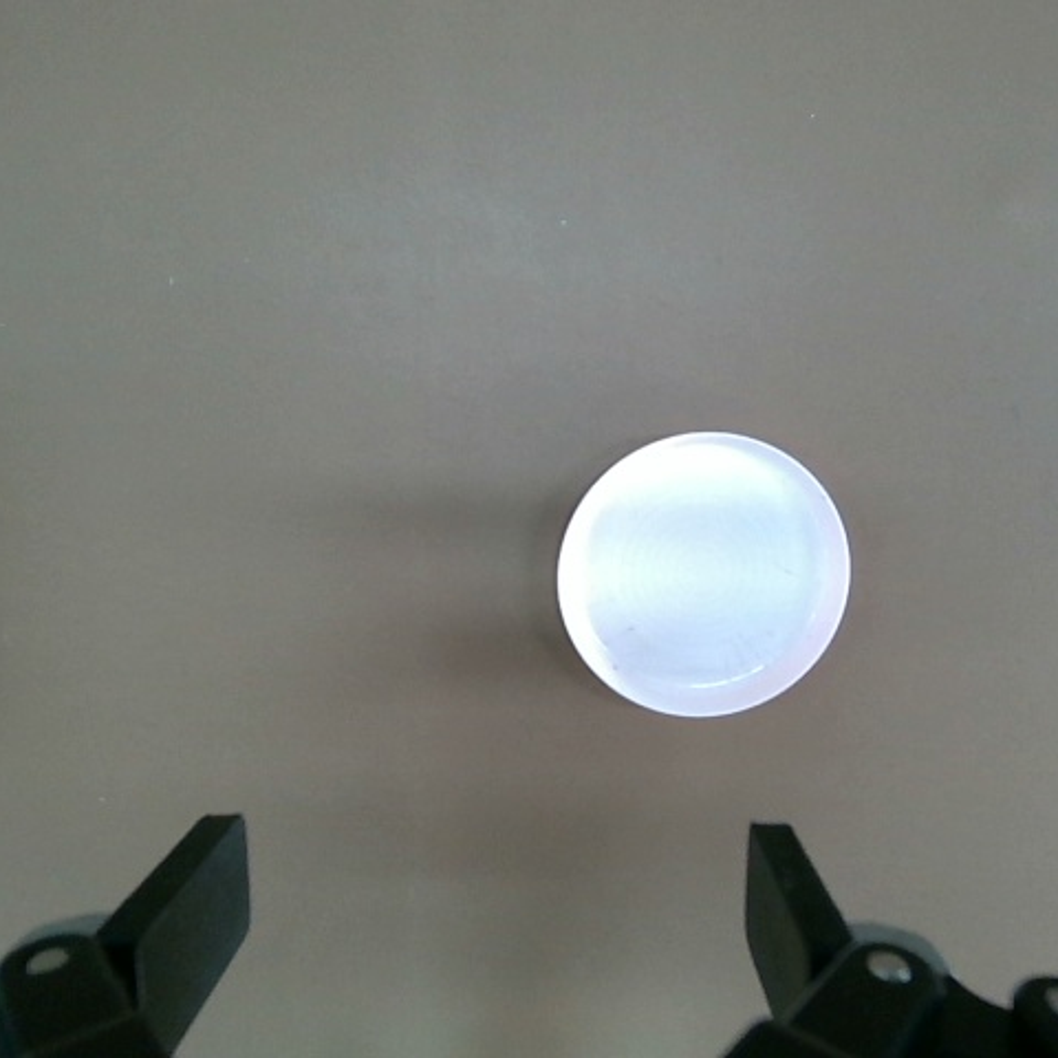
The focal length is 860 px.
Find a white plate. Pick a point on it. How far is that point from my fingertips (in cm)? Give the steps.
Where the fingertips would meet: pixel (504, 843), depth ≈ 16.4 cm
White plate: pixel (704, 552), depth ≈ 55.2 cm
Ahead = object depth - fingertip depth = 55.2 - 16.4 = 38.8 cm
Right of the fingertips ≈ 10.3 cm
Down from the fingertips ≈ -4.7 cm
Distance = sqrt(ahead^2 + right^2 + down^2) = sqrt(38.8^2 + 10.3^2 + (-4.7)^2) = 40.4 cm
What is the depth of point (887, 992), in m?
0.100
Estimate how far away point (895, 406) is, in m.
0.542
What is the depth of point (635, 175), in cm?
51.4
